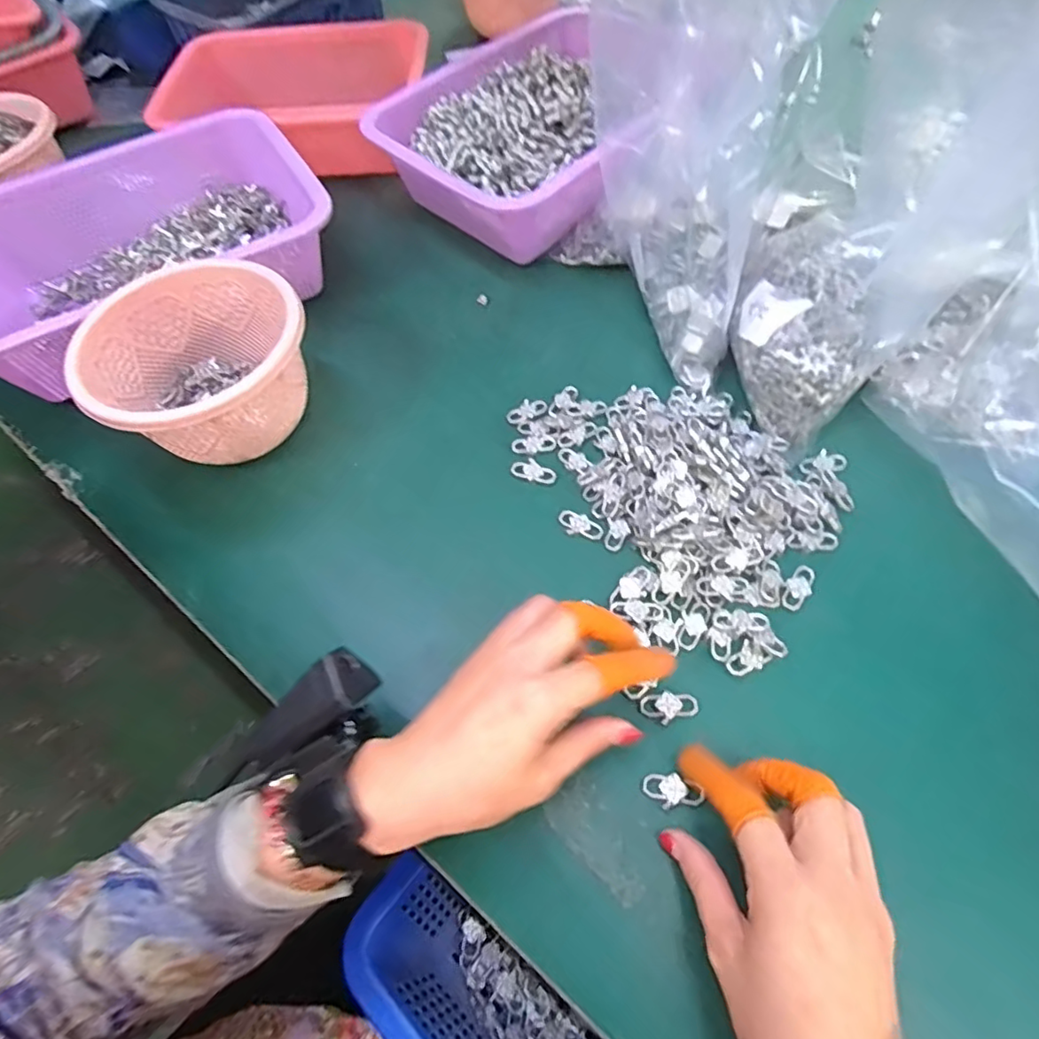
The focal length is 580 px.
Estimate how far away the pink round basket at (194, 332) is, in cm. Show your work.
Edge pixels: (63, 365), (306, 365)
Physical size ~ 17.3 cm
Size in the image = 306 - 63 = 243 px
Depth = focal length * physical size / size in the image = 580 * 17.3 / 243 = 41.3 cm
